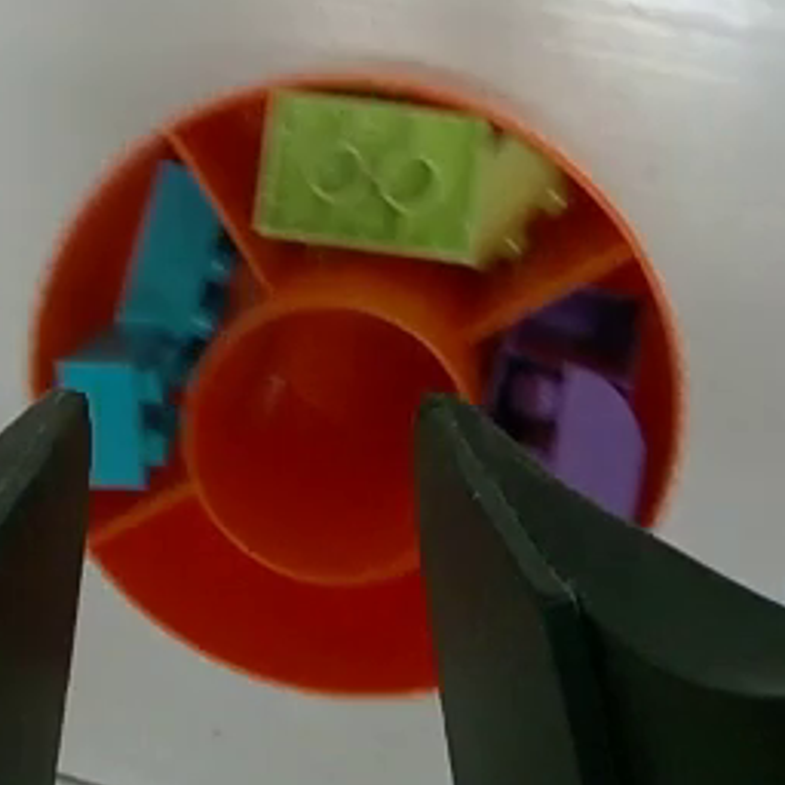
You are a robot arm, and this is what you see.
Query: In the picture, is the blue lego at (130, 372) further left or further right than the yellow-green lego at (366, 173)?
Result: left
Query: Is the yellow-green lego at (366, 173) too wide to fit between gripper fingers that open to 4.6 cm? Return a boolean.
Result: false
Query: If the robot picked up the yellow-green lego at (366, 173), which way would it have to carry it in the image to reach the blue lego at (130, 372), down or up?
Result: down
